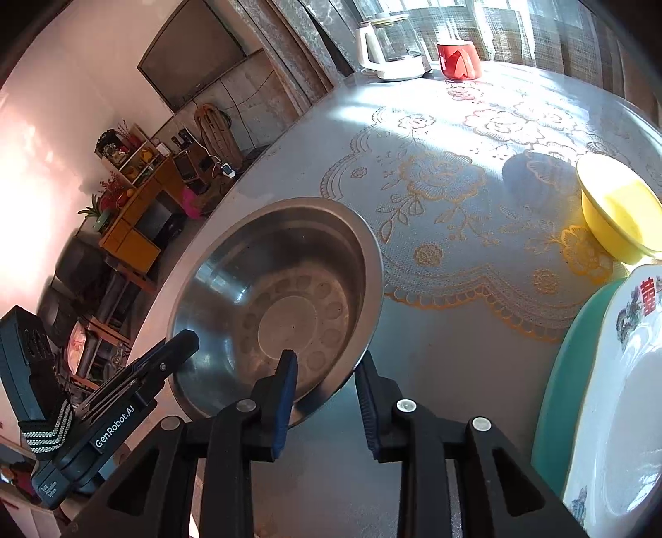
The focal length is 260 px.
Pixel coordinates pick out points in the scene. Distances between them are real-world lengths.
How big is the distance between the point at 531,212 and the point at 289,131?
1.528 ft

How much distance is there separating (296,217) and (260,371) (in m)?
0.12

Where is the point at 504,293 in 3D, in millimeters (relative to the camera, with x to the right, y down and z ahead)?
(120, 3, 140)

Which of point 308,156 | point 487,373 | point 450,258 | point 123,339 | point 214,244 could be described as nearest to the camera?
point 487,373

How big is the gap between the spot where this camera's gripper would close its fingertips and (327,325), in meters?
0.05

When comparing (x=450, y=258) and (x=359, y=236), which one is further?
(x=450, y=258)

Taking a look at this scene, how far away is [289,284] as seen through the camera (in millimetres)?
202

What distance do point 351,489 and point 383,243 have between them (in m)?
0.18

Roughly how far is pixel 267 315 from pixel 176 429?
0.458 feet

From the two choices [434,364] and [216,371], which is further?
[216,371]

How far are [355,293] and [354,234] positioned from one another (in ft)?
0.12

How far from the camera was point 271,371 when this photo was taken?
0.587 ft

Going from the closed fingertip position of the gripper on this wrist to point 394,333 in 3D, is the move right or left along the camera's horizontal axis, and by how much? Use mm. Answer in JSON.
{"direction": "right", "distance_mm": 44}

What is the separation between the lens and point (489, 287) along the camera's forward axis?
14.7cm

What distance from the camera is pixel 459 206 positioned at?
0.19 m

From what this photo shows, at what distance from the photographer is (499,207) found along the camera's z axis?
0.17 meters

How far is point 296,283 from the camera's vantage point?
0.20 m

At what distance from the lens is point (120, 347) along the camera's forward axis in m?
1.84

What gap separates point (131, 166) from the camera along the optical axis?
76.46 inches

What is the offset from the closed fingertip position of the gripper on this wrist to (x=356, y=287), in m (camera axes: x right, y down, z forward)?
(0.018, -0.038, 0.031)

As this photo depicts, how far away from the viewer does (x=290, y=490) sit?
13.3 cm

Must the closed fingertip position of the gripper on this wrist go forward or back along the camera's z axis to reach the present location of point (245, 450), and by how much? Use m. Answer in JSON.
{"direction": "back", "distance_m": 0.064}

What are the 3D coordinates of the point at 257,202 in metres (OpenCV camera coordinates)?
(-0.094, -0.121, 0.332)

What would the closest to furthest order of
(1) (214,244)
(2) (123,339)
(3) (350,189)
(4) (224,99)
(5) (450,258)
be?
1. (5) (450,258)
2. (1) (214,244)
3. (3) (350,189)
4. (4) (224,99)
5. (2) (123,339)

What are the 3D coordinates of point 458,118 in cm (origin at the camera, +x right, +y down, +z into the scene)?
(18.6, -23.9, 26.0)

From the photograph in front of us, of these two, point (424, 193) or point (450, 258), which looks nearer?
point (450, 258)
